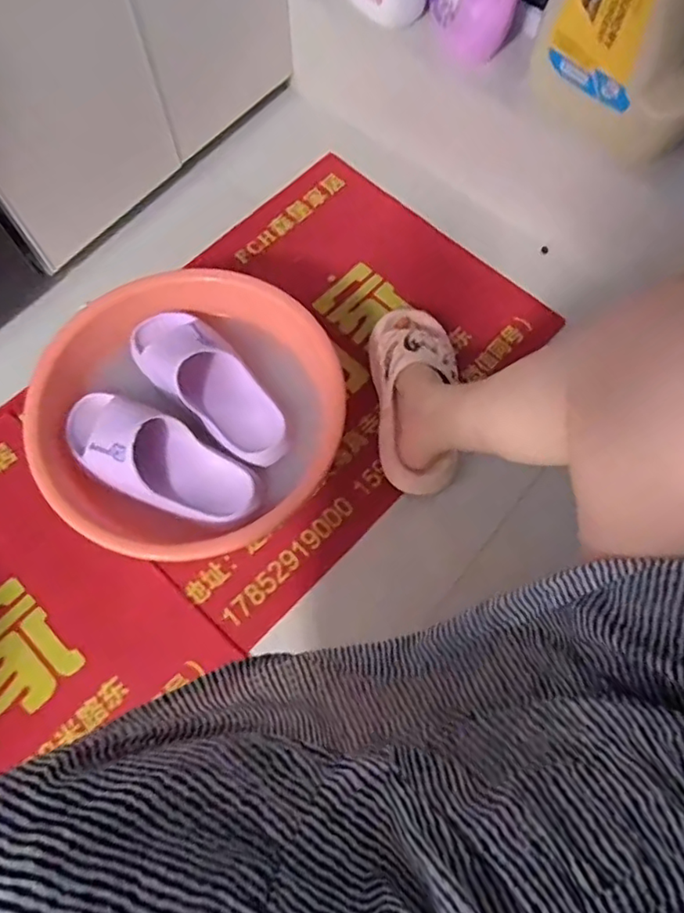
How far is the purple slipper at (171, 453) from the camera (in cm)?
69.7
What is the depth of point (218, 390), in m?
0.712
